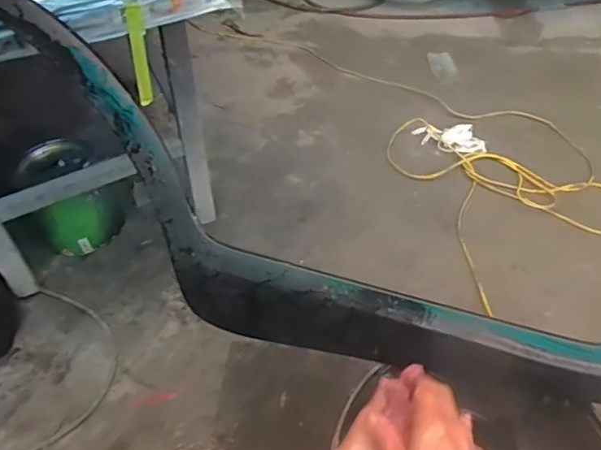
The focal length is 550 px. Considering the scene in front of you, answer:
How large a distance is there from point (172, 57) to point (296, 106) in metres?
0.75

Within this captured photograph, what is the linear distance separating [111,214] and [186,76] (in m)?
0.38

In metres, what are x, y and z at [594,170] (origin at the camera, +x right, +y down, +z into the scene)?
(0.768, -0.142, 1.374)

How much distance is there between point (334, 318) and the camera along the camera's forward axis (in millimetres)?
656

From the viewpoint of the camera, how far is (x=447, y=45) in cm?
181.4

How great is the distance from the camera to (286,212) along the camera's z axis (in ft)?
4.37

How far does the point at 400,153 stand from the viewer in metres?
1.46

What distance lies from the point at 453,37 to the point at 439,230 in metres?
0.91

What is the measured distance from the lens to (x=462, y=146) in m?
1.43

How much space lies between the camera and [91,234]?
1257 millimetres

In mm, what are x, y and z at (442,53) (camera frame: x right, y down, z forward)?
(485, -588, 1806)

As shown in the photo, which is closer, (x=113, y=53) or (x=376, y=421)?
(x=376, y=421)

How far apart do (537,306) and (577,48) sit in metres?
1.07

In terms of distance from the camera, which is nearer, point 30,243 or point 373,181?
point 30,243

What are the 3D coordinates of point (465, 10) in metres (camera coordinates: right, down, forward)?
(0.659, -0.858, 2.085)

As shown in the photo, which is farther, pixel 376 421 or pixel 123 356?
pixel 123 356

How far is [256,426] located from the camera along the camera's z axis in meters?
0.95

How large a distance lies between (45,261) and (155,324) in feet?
1.04

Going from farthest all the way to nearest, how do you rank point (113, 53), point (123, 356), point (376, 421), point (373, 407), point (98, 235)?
point (98, 235)
point (123, 356)
point (113, 53)
point (373, 407)
point (376, 421)

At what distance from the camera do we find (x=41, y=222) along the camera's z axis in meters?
1.11

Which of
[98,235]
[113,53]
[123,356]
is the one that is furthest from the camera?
[98,235]

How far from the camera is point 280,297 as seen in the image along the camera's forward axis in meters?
0.66

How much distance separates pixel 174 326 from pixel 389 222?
51.2cm
